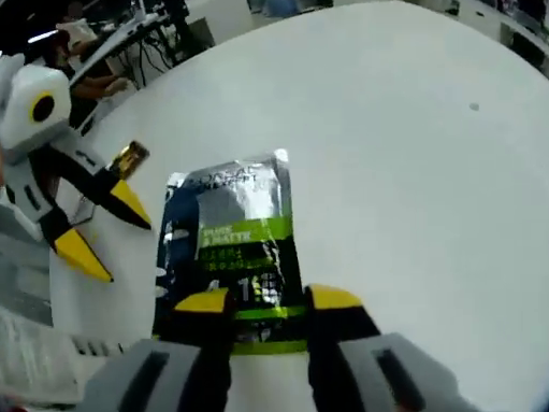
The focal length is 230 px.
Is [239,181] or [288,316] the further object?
[239,181]

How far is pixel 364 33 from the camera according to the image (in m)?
0.306

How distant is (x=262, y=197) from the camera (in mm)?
177

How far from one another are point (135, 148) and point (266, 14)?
351.8 centimetres

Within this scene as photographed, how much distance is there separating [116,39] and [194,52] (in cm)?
26.1

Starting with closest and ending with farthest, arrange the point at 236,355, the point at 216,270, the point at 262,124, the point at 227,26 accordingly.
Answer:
1. the point at 236,355
2. the point at 216,270
3. the point at 262,124
4. the point at 227,26

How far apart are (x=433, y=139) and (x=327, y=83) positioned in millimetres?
141

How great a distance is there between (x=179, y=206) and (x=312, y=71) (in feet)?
0.765

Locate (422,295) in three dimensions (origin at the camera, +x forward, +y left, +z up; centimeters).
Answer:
(11.5, -9.5, -6.0)

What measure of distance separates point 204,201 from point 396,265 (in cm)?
15.7

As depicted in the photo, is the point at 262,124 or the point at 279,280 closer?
the point at 279,280

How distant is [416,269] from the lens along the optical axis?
0.408 ft

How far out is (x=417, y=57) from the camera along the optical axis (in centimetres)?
24.3

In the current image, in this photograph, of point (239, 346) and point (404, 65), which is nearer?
point (239, 346)

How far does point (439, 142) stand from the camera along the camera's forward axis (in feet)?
0.540

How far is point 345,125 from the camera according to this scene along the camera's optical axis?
19.8cm

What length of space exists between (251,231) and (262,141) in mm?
92

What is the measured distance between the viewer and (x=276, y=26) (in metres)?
0.397

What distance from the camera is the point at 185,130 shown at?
24.8 cm

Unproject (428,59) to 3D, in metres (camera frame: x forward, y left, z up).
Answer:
(0.236, -0.244, 0.221)

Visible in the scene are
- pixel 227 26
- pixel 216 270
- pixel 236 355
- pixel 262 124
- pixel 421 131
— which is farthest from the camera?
pixel 227 26

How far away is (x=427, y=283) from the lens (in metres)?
0.117

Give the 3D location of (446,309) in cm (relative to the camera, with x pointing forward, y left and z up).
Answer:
(10.5, -11.2, -7.1)
